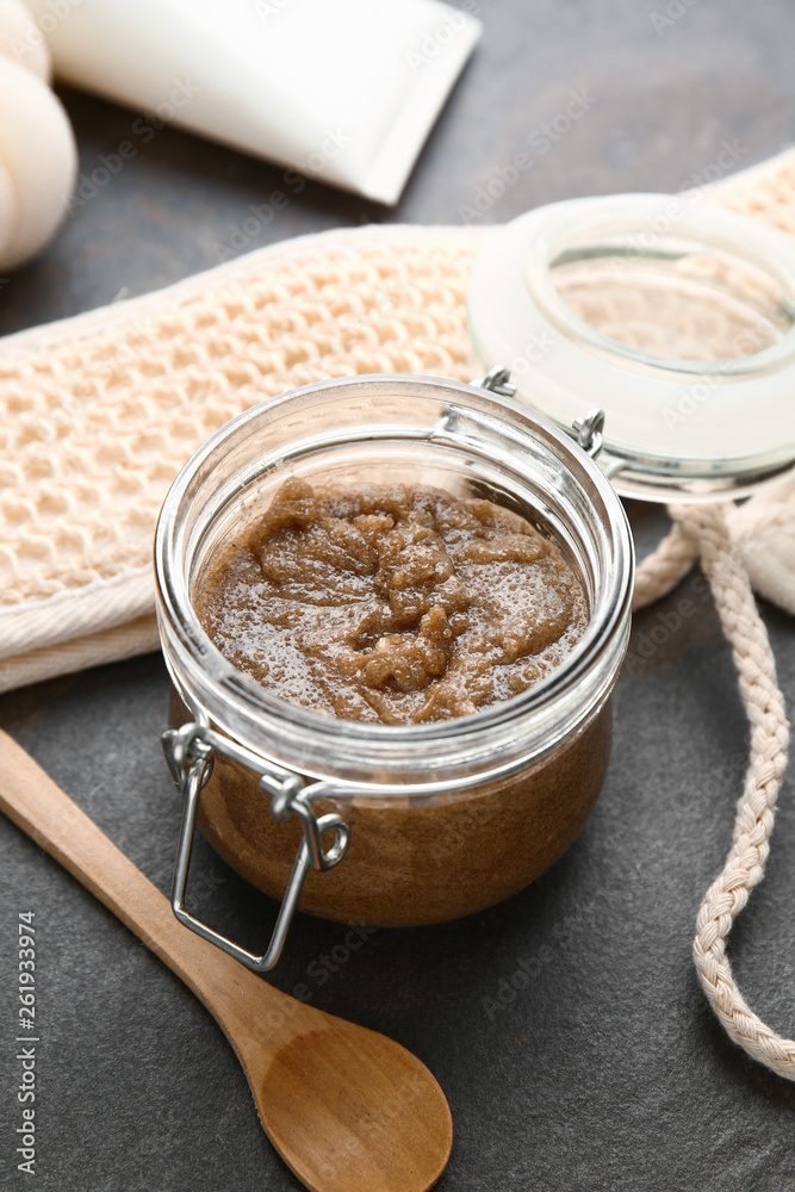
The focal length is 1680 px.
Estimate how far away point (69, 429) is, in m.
0.419
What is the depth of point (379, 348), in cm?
44.3
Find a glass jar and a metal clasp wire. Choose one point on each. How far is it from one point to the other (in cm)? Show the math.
Glass jar: at (360, 771), depth ≈ 30.8 cm
Metal clasp wire: at (284, 804), depth ≈ 30.5 cm
Difference across the image ≈ 1.5 cm
Depth difference = 30.8 - 30.5 = 0.3 cm
Straight-line distance = sqrt(difference across the image^2 + depth difference^2) = sqrt(1.5^2 + 0.3^2) = 1.5 cm
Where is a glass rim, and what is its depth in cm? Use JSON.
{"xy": [352, 728], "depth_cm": 30.2}
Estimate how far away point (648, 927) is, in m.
0.366
